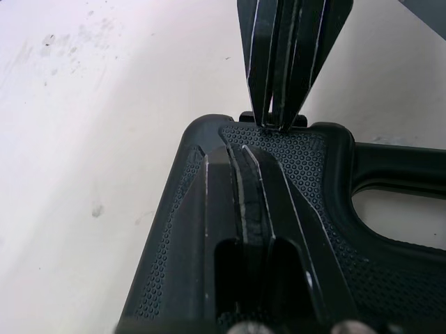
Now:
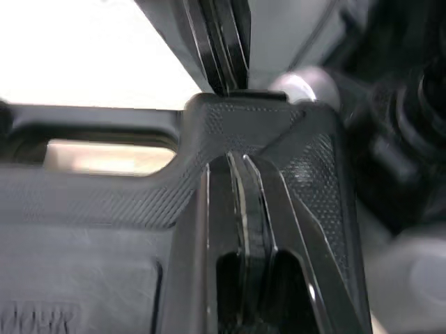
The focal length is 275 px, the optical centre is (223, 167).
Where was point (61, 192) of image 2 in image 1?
out of view
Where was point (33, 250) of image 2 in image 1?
out of view
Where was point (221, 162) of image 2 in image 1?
on the gripper
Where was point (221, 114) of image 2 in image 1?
moved
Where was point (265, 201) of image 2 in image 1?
on the gripper
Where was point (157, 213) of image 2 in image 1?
moved
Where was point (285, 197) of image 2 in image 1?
on the gripper
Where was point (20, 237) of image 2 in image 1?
out of view
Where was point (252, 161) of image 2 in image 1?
on the gripper
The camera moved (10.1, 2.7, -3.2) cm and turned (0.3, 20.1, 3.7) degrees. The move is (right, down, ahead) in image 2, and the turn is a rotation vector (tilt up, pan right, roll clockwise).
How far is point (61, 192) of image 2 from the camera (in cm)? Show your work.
In image 1: out of view, so can't triangulate
Depth by eye ~ 10.1 cm
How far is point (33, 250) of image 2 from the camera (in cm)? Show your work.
In image 1: out of view, so can't triangulate
Depth by eye ~ 9.1 cm
